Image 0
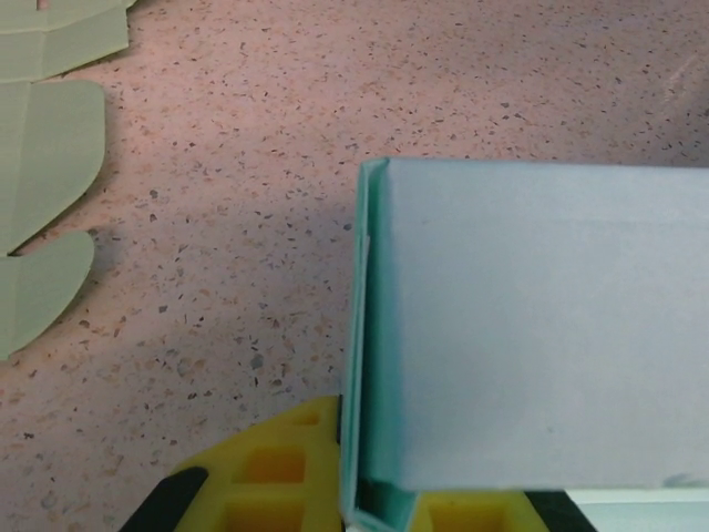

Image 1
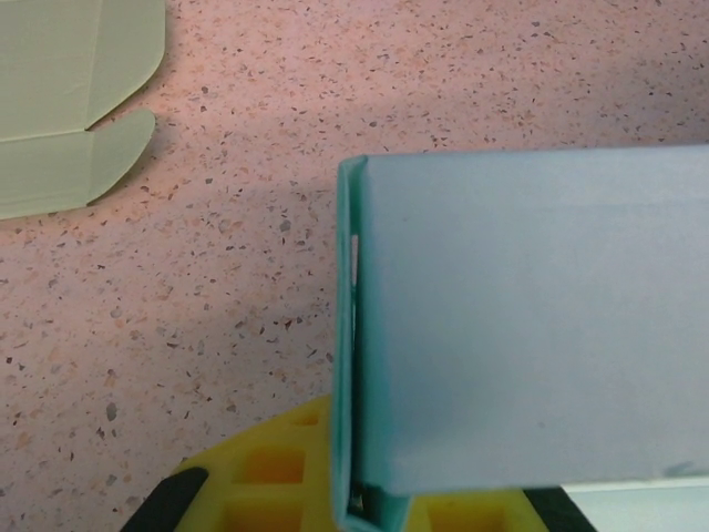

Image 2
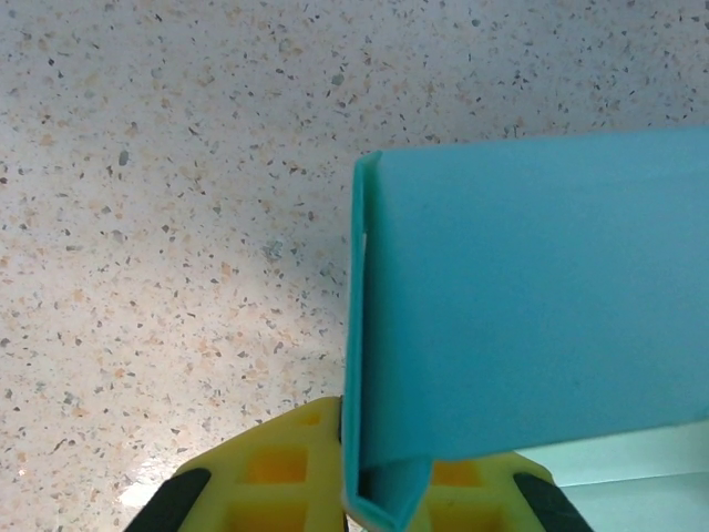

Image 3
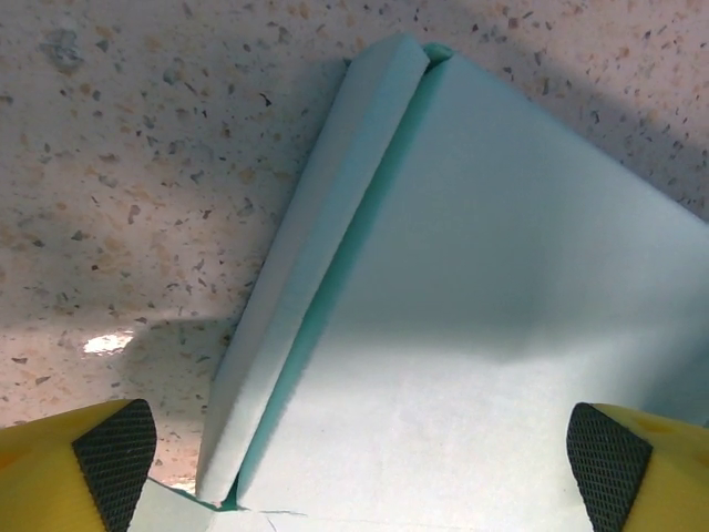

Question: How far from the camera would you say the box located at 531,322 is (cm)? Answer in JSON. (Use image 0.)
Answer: {"estimate_cm": 4.8}

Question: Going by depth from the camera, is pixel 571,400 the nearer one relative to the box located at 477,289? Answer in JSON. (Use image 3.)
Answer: {"estimate": false}

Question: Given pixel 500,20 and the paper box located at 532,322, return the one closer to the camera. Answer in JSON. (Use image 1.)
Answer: {"estimate": "paper box located at 532,322"}

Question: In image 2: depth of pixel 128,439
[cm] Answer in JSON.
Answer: {"estimate_cm": 15.8}

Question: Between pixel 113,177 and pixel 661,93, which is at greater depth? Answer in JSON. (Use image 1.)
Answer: {"estimate": "pixel 661,93"}

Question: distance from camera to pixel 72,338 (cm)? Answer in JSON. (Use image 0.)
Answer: {"estimate_cm": 14.3}

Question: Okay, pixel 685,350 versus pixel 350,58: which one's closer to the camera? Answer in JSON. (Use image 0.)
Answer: {"estimate": "pixel 685,350"}

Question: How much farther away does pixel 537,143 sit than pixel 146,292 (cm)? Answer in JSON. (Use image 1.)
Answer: {"estimate_cm": 3.2}

